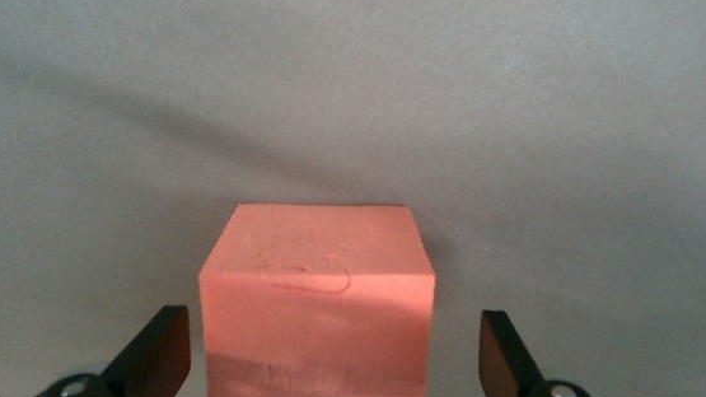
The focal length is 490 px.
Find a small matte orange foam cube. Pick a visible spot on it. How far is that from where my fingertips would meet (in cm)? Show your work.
Where the fingertips would meet: pixel (335, 338), depth: about 16.4 cm
Small matte orange foam cube: pixel (318, 292), depth: about 11.9 cm
Forward = object depth - fingertip depth = 11.9 - 16.4 = -4.5 cm
Right of the fingertips: about -0.1 cm
Down from the fingertips: about -2.8 cm
Total distance = sqrt(forward^2 + right^2 + down^2) = sqrt((-4.5)^2 + (-0.1)^2 + (-2.8)^2) = 5.3 cm
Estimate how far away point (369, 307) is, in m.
0.120
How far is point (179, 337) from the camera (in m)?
0.144
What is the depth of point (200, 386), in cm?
18.9
